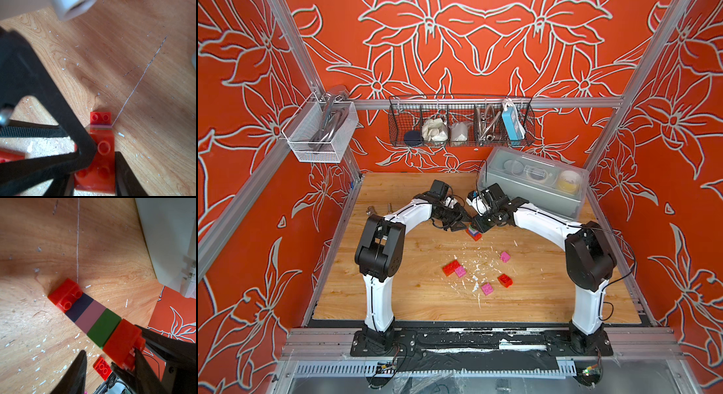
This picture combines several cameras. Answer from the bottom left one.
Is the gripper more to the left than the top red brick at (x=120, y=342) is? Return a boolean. True
